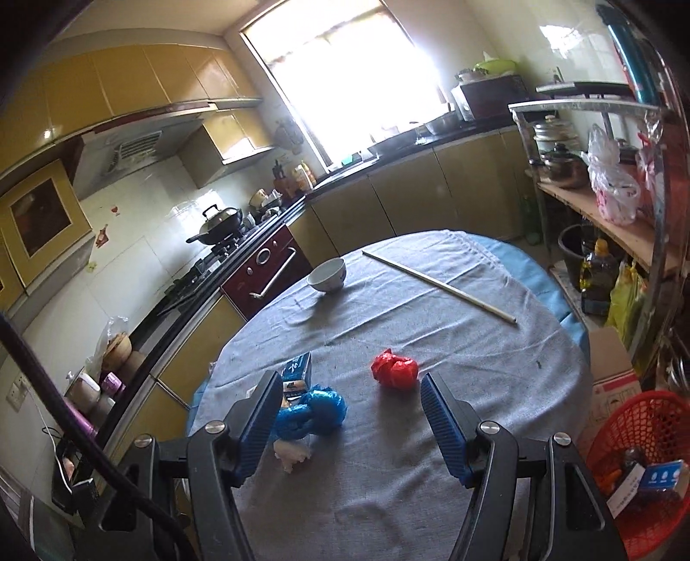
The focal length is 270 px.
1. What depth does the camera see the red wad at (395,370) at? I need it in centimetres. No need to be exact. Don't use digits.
thirty-five centimetres
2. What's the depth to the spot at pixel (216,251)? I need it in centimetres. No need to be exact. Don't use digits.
one hundred thirty centimetres
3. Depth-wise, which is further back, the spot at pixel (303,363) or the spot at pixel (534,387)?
the spot at pixel (303,363)
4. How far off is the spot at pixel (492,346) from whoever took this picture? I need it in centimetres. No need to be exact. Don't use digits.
thirty-four centimetres
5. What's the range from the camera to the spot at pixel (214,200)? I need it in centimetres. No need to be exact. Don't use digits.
one hundred sixty-four centimetres
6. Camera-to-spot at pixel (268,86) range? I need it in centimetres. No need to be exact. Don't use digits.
one hundred fifty-seven centimetres
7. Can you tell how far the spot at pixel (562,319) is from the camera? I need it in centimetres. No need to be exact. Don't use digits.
twenty-nine centimetres
